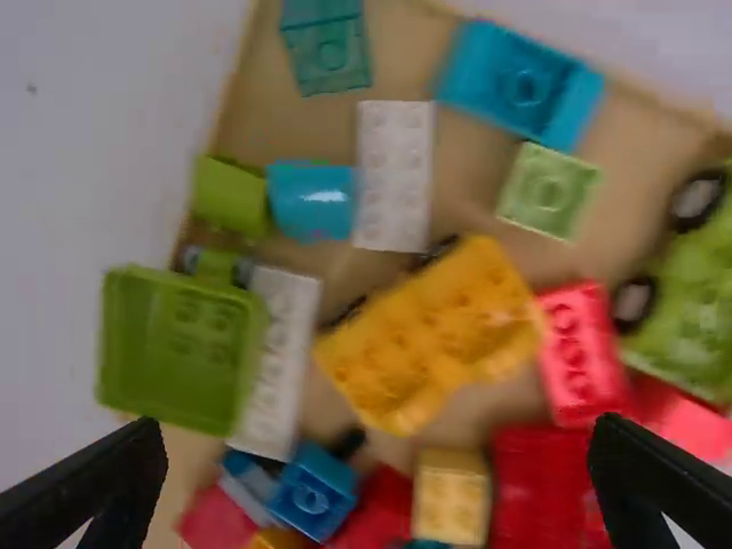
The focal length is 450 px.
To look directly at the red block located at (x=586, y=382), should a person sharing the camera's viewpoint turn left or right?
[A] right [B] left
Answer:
A
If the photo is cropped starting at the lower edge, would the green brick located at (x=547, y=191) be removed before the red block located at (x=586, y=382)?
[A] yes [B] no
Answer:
B
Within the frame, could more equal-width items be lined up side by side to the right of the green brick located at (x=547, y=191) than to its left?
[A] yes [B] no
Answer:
B
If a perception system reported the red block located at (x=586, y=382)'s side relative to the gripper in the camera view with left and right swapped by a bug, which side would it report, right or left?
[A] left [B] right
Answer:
A
